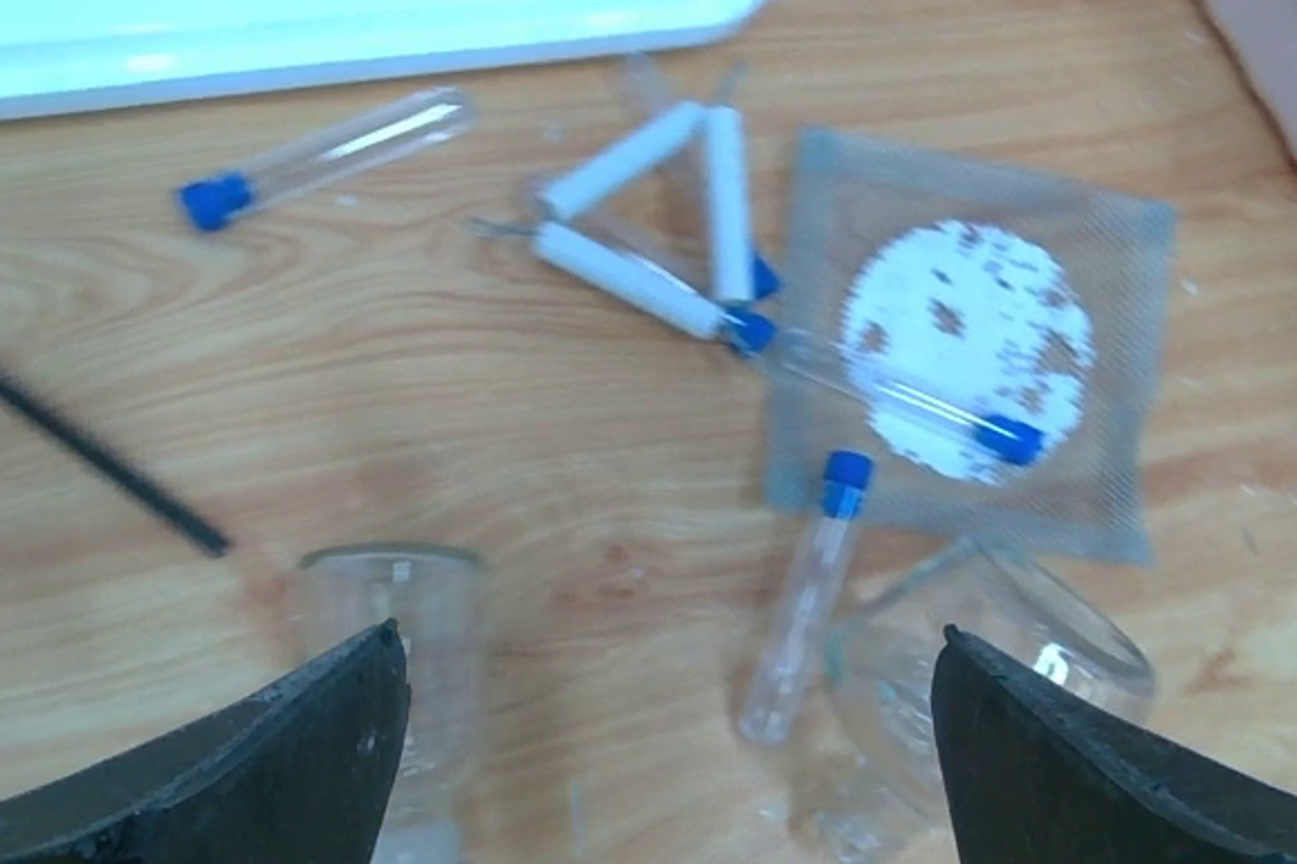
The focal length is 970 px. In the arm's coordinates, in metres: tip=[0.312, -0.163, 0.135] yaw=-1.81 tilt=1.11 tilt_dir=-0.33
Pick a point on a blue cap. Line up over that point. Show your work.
Blue cap: pixel (216, 196)
Spot straight below the gripper: (589, 690)
Error right in the picture ≈ -0.106 m
Error up in the picture ≈ 0.127 m
Picture right, in the arm's axes = (cos(yaw), sin(yaw)) = (cos(-1.81), sin(-1.81)) = (-0.237, -0.972)
Picture up, in the arm's axes = (-sin(yaw), cos(yaw)) = (0.972, -0.237)
Move = error right × picture right + error up × picture up = -0.106 × (-0.237, -0.972) + 0.127 × (0.972, -0.237) = (0.149, 0.073) m
Goal = tip + move = (0.312, -0.163) + (0.149, 0.073) = (0.461, -0.090) m
Length of the move = √(0.149² + 0.073²) = 0.166 m
Lined up before the move (within 0.02 m)? 0.166 ≥ 0.02, so no
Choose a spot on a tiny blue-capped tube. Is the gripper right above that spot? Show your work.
Tiny blue-capped tube: pixel (817, 573)
Spot straight below the gripper: (589, 690)
Error right in the picture ≈ 0.063 m
Error up in the picture ≈ 0.034 m
Picture right, in the arm's axes = (cos(yaw), sin(yaw)) = (cos(-1.81), sin(-1.81)) = (-0.237, -0.972)
Picture up, in the arm's axes = (-sin(yaw), cos(yaw)) = (0.972, -0.237)
Move = error right × picture right + error up × picture up = 0.063 × (-0.237, -0.972) + 0.034 × (0.972, -0.237) = (0.018, -0.069) m
Goal = tip + move = (0.312, -0.163) + (0.018, -0.069) = (0.330, -0.232) m
Length of the move = √(0.018² + (-0.069)²) = 0.071 m
Lined up (within 0.02 m)? 0.071 ≥ 0.02, so no
